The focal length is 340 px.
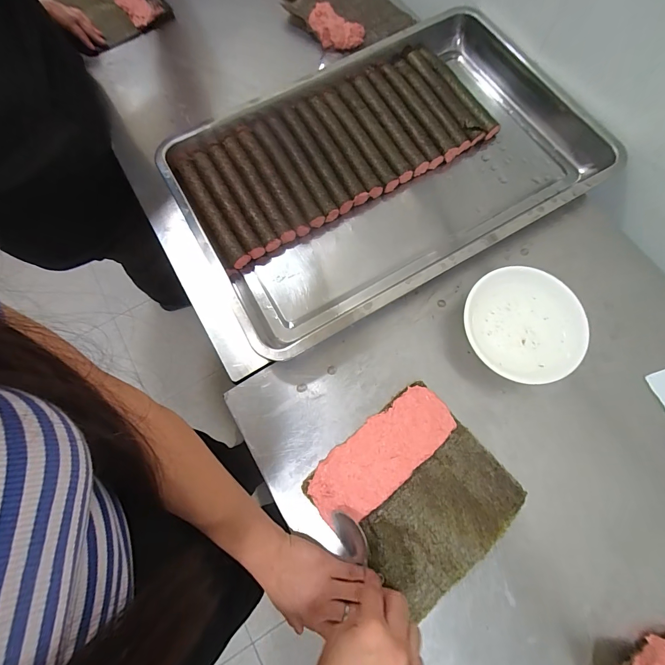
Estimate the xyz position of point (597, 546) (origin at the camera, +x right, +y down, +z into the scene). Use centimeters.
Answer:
(29.5, 23.6, 39.1)

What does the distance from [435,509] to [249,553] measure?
0.209m

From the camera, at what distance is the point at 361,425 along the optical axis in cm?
42.9

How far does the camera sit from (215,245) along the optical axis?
0.479m

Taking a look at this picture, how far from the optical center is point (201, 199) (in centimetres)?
49.4

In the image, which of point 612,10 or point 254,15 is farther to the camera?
point 612,10

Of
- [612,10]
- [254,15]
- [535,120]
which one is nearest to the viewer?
[535,120]

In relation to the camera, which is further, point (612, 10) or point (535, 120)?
point (612, 10)

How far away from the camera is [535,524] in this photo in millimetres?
401

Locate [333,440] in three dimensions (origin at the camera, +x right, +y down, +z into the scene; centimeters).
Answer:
(0.1, 13.2, 42.9)

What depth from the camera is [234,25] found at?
2.176 ft

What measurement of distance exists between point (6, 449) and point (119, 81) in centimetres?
72.5

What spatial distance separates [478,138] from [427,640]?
64.7cm

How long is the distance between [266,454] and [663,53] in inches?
26.52

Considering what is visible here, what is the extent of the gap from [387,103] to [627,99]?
1.034 ft

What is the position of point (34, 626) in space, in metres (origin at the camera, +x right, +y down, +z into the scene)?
(-0.119, 0.117, 0.141)

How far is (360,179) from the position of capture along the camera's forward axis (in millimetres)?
501

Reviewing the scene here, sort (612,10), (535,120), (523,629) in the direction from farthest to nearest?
(612,10) → (535,120) → (523,629)

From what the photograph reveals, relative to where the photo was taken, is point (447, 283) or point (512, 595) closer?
point (512, 595)

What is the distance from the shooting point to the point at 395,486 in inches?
15.99

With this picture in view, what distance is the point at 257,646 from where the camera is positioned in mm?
1046

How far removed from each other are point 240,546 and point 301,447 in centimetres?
11.8

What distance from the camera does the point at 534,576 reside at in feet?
1.259
